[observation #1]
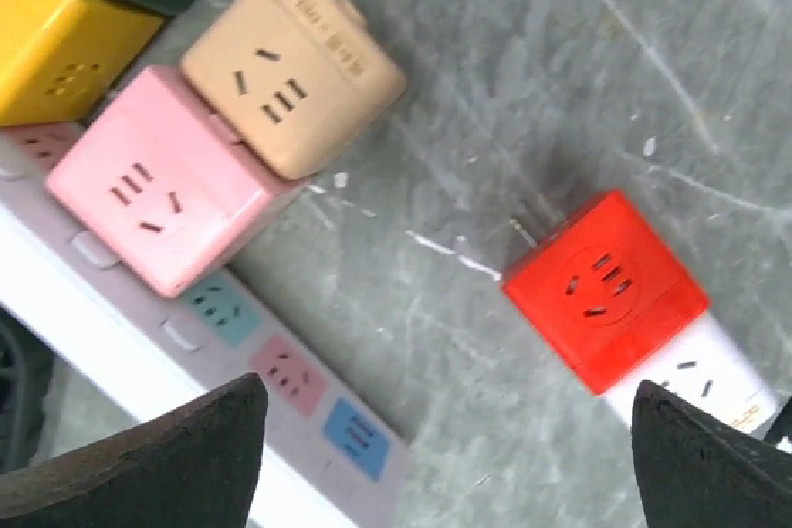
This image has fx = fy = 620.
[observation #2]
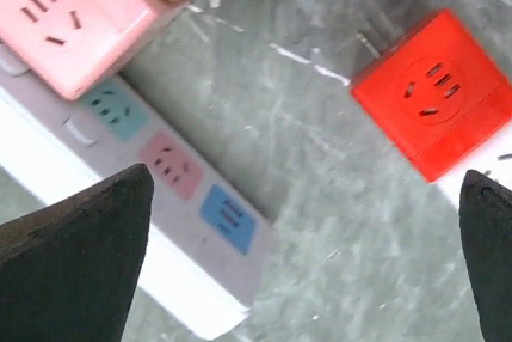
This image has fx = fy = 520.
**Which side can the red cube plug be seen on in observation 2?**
right

